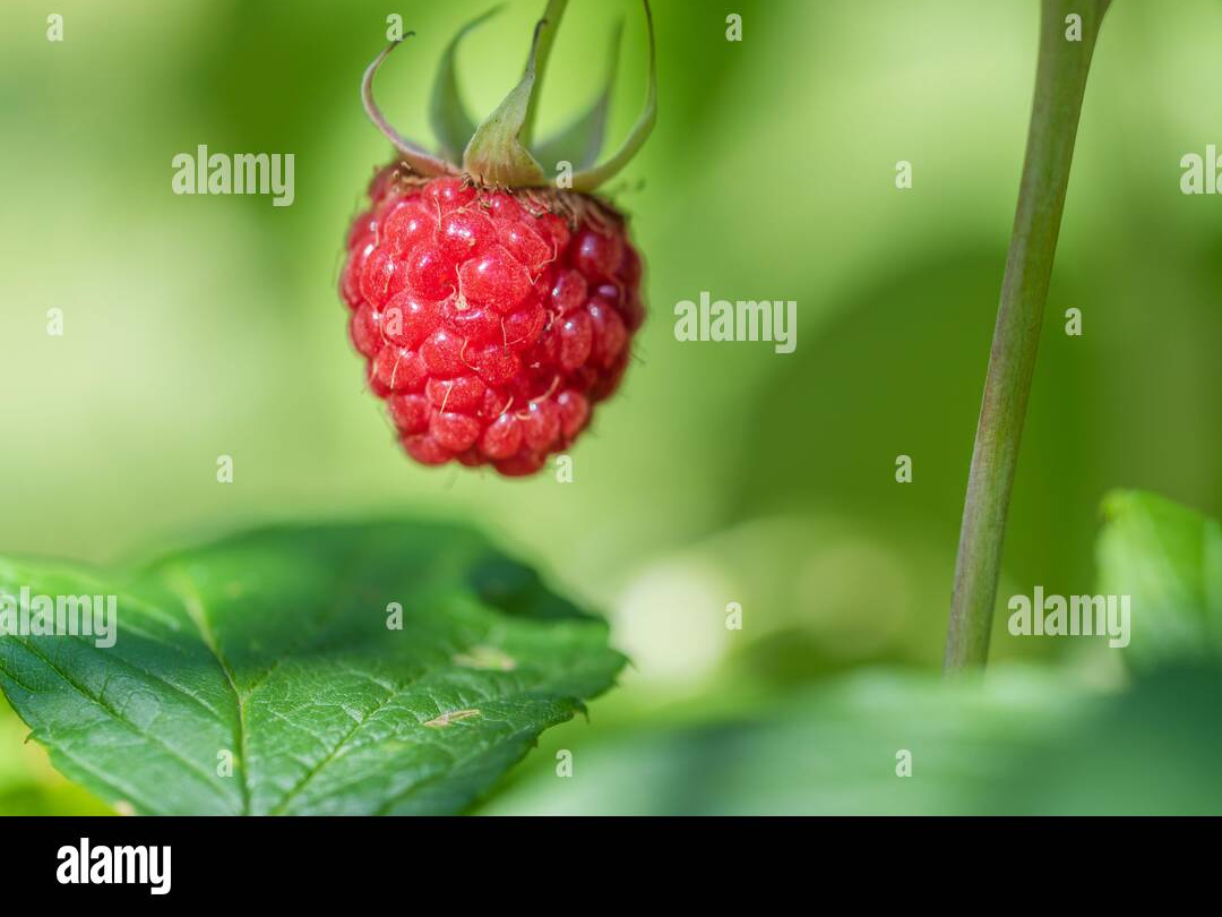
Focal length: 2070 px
Q1. Along the viewing direction, how far away is the green sepal at pixel (638, 126), in cm?
A1. 11.8 cm

Q2. Please report the distance between the lens and the ripe red raspberry at pixel (489, 314). I need it in cm.
A2. 12.3 cm

Q3. Give me the range from the camera to the surface at (457, 200). I need it in cm.
A3. 12.2 cm

Q4. Which one is closer to the lens, the surface at (418, 306) or the surface at (1212, 220), in this image?
A4. The surface at (418, 306)

Q5. How far away does the surface at (1175, 60) sit from the point where this was shot, in cm?
A5. 17.6 cm

Q6. What is the true 3D distance from the green sepal at pixel (638, 126) to the ripe red raspberry at pixel (489, 314), in cm?
A6. 1.5 cm

